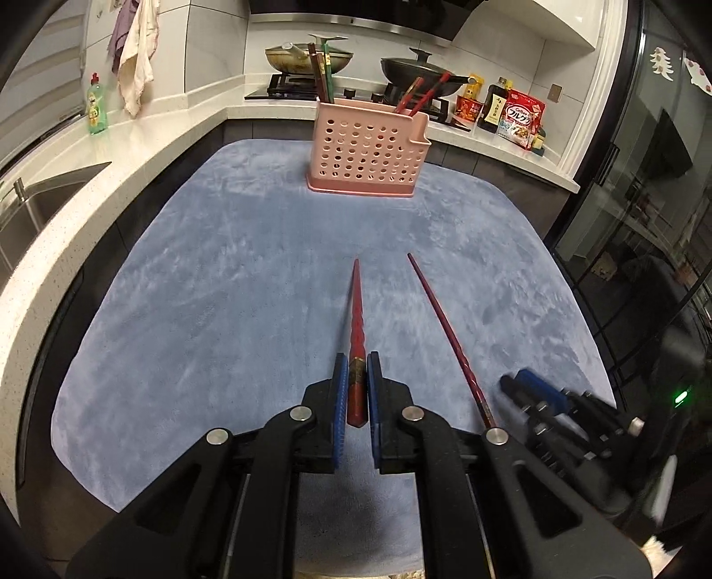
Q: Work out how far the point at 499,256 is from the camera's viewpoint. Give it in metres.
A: about 0.397 m
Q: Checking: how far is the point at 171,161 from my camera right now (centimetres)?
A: about 39.7 cm
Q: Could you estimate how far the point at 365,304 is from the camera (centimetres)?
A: about 28.1 cm
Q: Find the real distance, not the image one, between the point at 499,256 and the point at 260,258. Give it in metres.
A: about 0.354 m
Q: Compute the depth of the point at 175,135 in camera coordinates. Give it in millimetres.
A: about 405 mm
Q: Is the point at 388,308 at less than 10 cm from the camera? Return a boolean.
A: false
